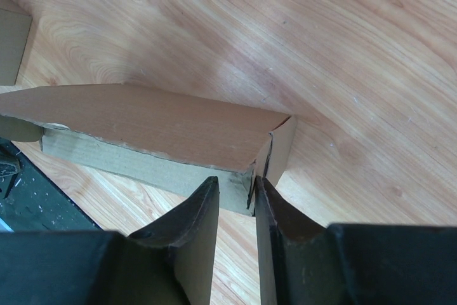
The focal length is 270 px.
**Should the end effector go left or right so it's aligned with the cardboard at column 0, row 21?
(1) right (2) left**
(2) left

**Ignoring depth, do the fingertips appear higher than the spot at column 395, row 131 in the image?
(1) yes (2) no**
(2) no

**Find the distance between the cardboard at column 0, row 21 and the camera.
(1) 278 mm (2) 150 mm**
(1) 278 mm

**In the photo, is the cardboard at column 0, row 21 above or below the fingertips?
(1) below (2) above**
(2) above

